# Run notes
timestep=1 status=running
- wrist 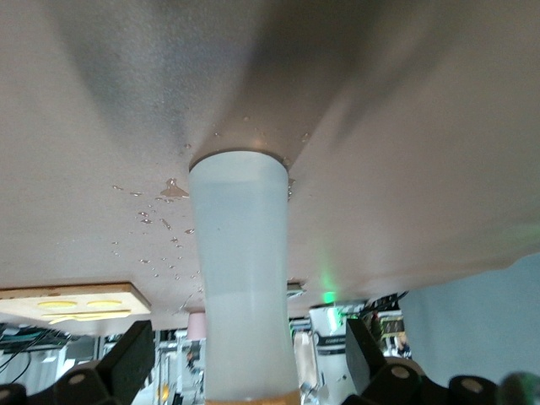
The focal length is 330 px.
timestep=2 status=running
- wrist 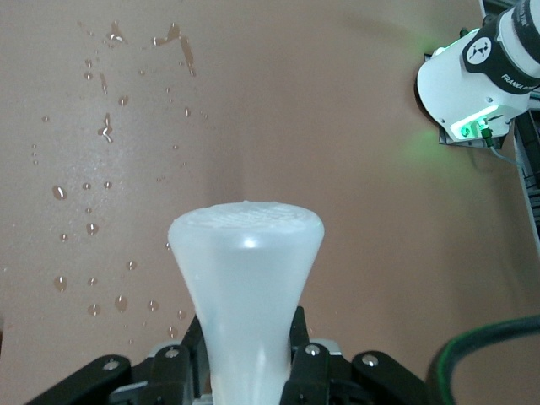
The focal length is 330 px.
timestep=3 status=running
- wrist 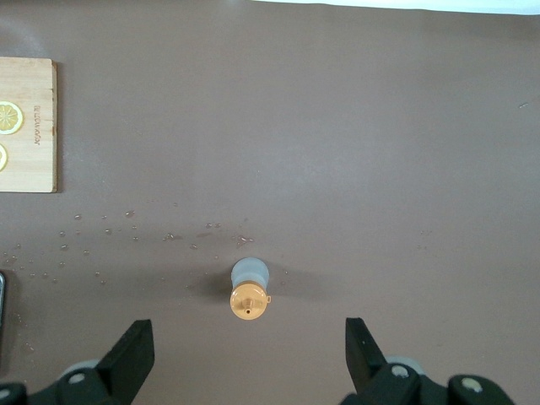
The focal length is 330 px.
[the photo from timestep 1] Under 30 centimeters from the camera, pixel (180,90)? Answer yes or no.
yes

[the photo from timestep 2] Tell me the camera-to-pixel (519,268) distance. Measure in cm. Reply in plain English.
Approximately 58.5 centimeters.

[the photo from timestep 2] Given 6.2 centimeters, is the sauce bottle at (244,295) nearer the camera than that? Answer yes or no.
no

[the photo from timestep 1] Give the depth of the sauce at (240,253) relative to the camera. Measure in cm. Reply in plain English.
19.0 centimeters, roughly.

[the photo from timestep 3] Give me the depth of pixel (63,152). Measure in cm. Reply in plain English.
It's about 60.3 centimeters away.

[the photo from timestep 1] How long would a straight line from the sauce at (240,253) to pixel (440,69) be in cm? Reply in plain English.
Straight line: 14.2 centimeters.

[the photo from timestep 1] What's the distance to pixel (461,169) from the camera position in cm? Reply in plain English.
It's roughly 26.5 centimeters from the lens.

